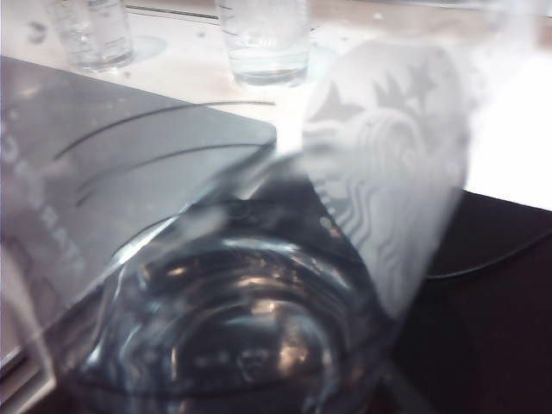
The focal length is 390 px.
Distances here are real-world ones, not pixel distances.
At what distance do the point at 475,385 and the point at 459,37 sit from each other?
367 millimetres

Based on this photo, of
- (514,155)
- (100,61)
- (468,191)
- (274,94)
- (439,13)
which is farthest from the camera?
(439,13)

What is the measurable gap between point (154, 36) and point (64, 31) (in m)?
0.127

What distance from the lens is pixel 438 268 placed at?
0.532 ft

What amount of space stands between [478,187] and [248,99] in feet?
0.598

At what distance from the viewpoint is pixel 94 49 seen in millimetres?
358

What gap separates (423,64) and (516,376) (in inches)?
11.59

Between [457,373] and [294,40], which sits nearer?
[457,373]

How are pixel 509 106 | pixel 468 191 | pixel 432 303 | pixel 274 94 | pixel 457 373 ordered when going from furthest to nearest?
pixel 274 94, pixel 509 106, pixel 468 191, pixel 432 303, pixel 457 373

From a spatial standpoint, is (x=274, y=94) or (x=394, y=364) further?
(x=274, y=94)

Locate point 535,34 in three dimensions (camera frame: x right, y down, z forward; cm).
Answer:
(25.2, -16.9, 38.8)

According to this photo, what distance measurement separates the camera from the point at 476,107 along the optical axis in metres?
0.278

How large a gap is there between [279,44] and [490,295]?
0.741 ft

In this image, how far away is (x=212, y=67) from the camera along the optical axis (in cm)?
36.7

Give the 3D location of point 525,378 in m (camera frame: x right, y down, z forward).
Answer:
(0.078, 0.055, 0.126)

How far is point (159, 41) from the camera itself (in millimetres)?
440

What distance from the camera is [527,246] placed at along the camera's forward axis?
0.169 metres

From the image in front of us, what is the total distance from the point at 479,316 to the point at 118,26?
14.69 inches

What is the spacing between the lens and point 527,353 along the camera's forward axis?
0.132m

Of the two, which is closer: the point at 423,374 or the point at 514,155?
the point at 423,374

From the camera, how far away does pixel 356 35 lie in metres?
0.415

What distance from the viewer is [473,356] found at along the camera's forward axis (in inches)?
5.21

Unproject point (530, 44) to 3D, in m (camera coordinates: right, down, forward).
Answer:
(0.234, -0.151, 0.368)
